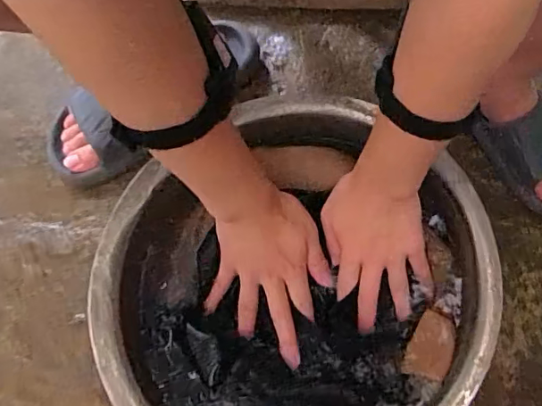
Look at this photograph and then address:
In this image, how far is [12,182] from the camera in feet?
2.324

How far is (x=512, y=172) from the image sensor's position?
0.586 m

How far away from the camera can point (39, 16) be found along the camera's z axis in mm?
276

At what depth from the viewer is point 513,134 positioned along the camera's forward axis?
1.877ft

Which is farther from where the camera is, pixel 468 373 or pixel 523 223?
pixel 523 223

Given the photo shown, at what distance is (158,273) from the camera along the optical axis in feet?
1.771

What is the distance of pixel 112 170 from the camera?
26.56 inches

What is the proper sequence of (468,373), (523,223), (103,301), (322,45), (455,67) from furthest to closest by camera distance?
(322,45), (523,223), (103,301), (468,373), (455,67)

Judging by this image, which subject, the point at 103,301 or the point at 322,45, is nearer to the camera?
the point at 103,301

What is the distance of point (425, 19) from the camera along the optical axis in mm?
293

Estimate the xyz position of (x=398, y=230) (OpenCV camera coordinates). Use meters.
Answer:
(0.128, 0.027, 0.481)

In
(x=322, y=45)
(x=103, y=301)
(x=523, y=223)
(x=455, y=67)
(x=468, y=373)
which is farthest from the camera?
(x=322, y=45)

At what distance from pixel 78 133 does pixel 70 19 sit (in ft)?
1.368

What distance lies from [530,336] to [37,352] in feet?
1.845

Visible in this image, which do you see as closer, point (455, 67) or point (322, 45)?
point (455, 67)

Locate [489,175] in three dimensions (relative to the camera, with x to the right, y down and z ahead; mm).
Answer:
(280, -35, 599)

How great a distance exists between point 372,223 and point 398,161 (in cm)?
9.6

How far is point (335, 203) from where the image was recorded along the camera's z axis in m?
0.492

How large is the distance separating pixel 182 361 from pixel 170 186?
176 mm

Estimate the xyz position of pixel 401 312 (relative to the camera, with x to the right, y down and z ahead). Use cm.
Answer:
(13.7, 11.3, 50.5)

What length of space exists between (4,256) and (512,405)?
2.028 feet

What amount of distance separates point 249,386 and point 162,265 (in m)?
0.149

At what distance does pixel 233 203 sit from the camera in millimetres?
442
